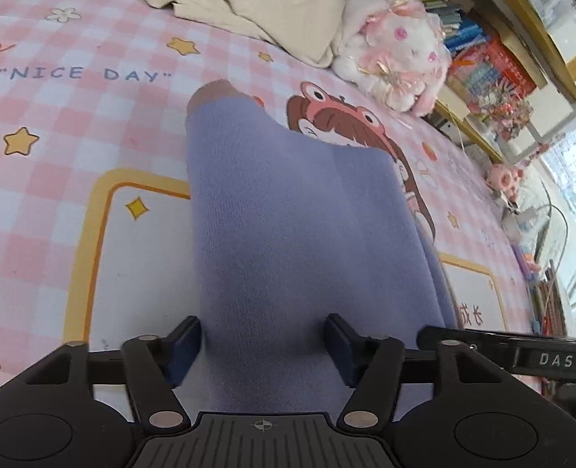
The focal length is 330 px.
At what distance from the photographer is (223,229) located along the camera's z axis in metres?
0.149

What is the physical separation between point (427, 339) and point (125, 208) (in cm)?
20.3

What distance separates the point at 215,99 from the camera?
0.183m

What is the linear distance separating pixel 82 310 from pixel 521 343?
0.232 meters

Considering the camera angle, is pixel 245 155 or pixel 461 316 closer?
pixel 245 155

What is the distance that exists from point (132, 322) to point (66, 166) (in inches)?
4.26

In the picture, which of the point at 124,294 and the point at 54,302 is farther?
the point at 124,294

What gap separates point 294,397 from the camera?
0.127 meters

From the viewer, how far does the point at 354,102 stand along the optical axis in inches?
16.96

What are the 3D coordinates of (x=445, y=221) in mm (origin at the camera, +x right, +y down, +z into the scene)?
(211, -17, 410)

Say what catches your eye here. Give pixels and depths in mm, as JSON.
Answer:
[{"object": "lavender knit garment", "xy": [300, 224], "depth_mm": 172}, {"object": "bed", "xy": [42, 122], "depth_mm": 173}]

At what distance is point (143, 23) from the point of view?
0.926 ft

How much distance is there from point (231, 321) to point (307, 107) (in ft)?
0.945

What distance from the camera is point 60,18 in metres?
0.224

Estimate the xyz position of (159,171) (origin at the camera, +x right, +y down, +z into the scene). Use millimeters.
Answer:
(-86, -42, 209)

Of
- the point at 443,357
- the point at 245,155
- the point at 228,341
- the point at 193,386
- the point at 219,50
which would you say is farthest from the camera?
the point at 219,50

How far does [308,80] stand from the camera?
15.41 inches

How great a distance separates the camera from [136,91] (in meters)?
0.231
